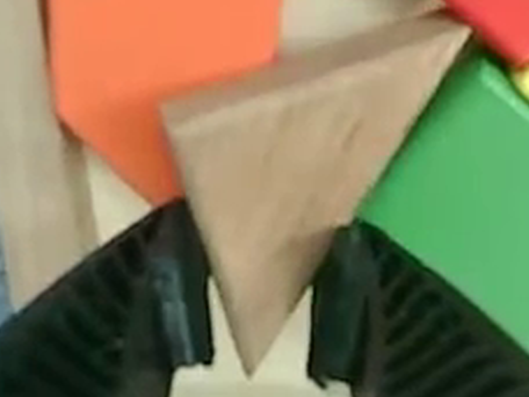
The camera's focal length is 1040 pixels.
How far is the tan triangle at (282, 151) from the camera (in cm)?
12.0
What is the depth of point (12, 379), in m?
0.093
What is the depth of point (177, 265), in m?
0.111
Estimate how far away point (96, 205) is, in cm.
13.4
